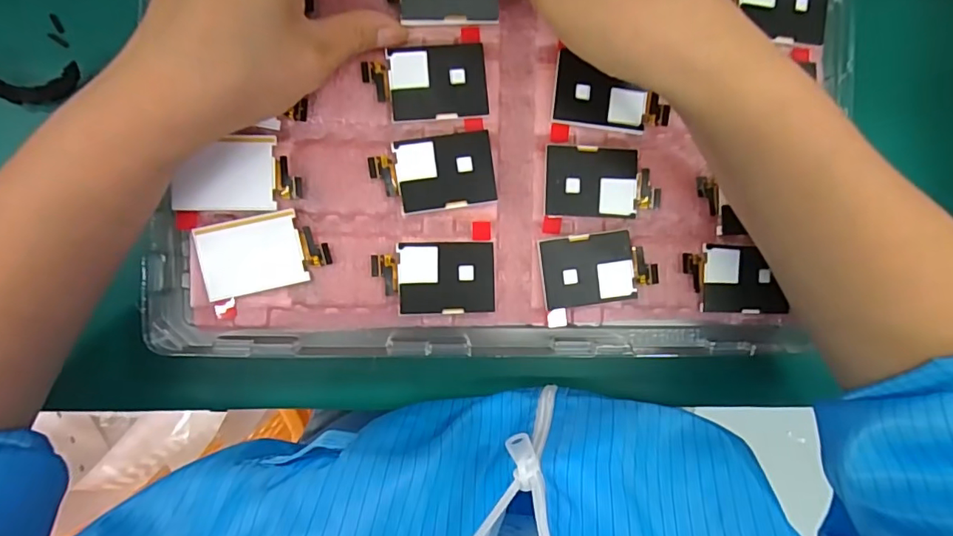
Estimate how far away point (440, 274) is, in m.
0.24
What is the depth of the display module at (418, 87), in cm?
24.3
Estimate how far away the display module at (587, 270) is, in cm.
25.5
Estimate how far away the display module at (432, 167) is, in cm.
24.7
